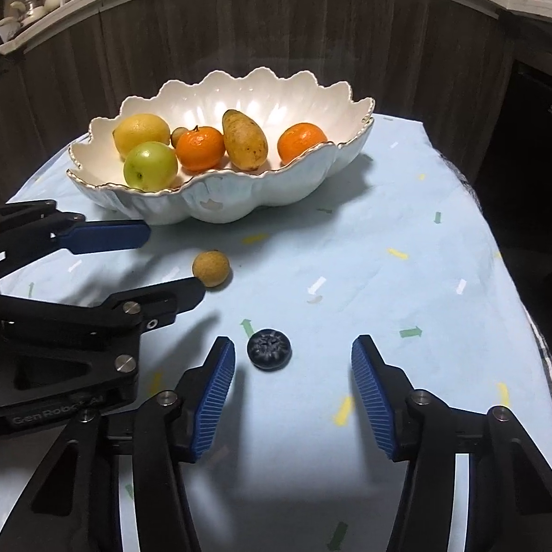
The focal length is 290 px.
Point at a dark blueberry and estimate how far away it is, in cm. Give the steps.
Pixel: (269, 348)
Endpoints: (247, 349), (290, 349)
Size in the image = 290 - 247 = 43 px
Physical size ≈ 2.1 cm
Distance = focal length · physical size / size in the image = 290 · 2.1 / 43 = 14.2 cm
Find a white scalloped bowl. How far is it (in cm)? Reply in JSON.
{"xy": [222, 194], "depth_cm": 15.0}
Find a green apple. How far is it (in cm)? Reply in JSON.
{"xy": [149, 169], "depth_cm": 19.8}
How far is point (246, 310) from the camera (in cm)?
16.1
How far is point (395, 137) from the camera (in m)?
0.306
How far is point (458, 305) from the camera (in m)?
0.157
